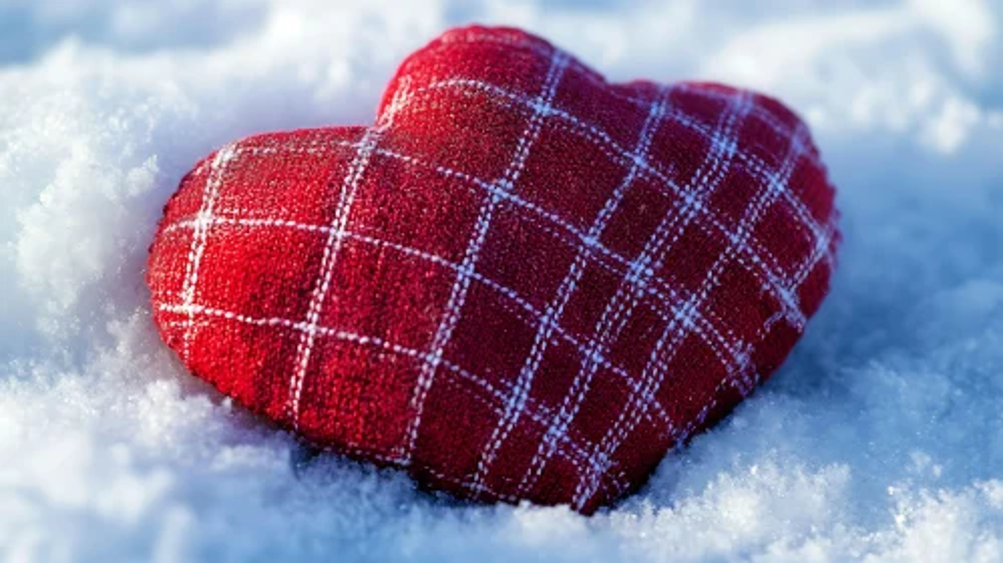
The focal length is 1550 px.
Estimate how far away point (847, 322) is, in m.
0.27
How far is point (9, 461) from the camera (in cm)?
20.8
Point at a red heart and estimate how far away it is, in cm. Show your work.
Position in the image: (505, 270)
Edges: (155, 300), (837, 240)
Apparent span = √((837 − 155)² + (300 − 240)²) = 685 px
Actual span ≈ 9.8 cm
Distance from the camera = focal length × actual span ÷ apparent span = 1550 × 9.8 ÷ 685 = 22.2 cm
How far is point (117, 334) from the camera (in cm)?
23.1
